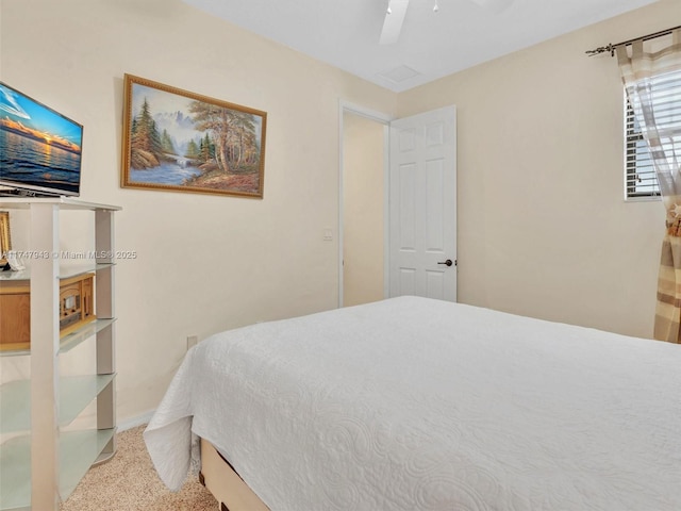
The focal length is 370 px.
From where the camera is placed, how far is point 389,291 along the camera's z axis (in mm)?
3914

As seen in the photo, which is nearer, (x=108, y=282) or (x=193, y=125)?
(x=108, y=282)

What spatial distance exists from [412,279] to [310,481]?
2870mm

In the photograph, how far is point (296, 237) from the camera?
3.12m

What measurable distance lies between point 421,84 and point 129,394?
11.8 ft

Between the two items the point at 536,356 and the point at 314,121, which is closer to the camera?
the point at 536,356

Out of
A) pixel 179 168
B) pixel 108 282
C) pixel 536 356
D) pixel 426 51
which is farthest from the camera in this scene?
pixel 426 51

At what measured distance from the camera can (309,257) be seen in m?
3.21

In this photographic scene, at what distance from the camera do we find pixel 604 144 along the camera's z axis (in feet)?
8.41

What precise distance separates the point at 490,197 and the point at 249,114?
2.10m

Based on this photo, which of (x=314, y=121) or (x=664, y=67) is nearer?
(x=664, y=67)

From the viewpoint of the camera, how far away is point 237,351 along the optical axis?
1436 millimetres

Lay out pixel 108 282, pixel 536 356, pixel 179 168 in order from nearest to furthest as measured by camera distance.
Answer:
1. pixel 536 356
2. pixel 108 282
3. pixel 179 168

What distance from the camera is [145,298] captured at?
7.64 feet

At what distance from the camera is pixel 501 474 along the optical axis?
71cm

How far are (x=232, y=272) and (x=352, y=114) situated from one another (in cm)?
193

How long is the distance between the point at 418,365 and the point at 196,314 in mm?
1802

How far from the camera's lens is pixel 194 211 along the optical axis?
8.30 feet

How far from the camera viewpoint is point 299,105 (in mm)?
3092

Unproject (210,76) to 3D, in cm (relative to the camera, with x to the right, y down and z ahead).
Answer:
(-91, -125, 257)

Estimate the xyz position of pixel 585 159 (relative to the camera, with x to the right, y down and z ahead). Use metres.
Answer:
(1.77, -0.69, 2.65)

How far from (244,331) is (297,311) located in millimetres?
1514

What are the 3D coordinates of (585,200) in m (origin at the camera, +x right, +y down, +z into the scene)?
(1.78, -0.40, 2.66)
